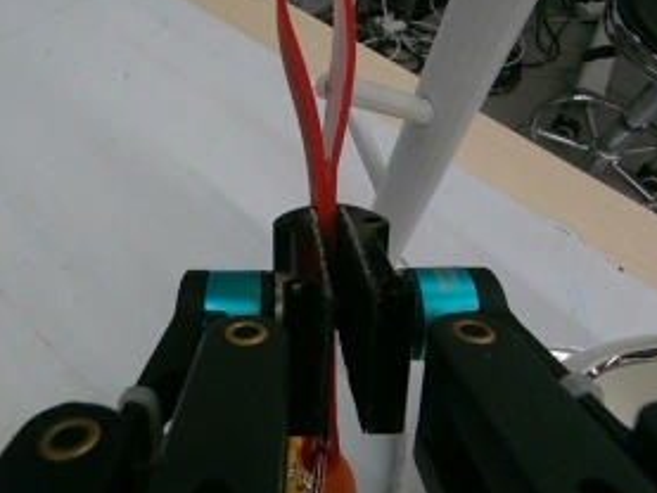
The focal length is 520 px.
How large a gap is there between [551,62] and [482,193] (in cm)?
136.6

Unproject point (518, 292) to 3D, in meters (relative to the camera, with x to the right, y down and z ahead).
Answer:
(0.101, 0.025, 0.292)

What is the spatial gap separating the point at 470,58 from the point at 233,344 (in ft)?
0.348

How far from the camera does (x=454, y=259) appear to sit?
296mm

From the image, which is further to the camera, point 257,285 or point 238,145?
point 238,145

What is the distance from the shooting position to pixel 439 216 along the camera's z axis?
1.022 ft

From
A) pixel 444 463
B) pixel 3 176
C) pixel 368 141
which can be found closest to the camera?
pixel 444 463

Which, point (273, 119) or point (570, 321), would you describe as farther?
point (273, 119)

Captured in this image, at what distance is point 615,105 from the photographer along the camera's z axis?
123.1 centimetres

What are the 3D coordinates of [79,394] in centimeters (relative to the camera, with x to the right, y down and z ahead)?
(-11.2, 6.7, 22.2)

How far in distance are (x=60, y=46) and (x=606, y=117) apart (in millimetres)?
1263

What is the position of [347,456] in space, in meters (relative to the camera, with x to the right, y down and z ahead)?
(0.008, 0.092, 0.230)

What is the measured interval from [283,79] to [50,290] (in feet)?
0.672

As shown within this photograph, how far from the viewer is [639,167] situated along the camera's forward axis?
4.080 ft

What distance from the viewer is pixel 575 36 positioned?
5.207ft

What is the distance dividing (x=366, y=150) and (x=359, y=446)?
0.130 metres

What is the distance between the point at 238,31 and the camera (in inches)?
14.68

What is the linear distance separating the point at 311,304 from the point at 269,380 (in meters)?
0.024

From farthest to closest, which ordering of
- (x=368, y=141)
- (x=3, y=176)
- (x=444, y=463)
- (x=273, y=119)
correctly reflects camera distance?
(x=273, y=119) → (x=3, y=176) → (x=368, y=141) → (x=444, y=463)

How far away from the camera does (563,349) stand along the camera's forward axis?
0.278 metres

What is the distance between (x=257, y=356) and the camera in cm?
6.6

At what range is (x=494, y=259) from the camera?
30.1 cm
